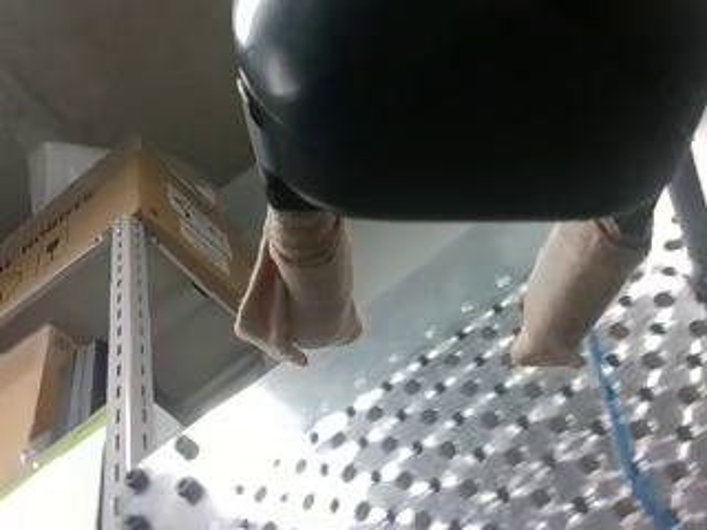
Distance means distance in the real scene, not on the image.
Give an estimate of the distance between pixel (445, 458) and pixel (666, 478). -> Estimated: 8.1 cm.
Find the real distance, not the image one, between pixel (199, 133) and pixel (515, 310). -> Approximately 216.9 cm.
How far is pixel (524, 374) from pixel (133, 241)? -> 112.9 cm or so.
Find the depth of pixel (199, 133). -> Maybe 232.4 cm.
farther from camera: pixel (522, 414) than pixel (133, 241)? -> No.
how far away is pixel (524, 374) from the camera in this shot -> Around 26.0 cm.
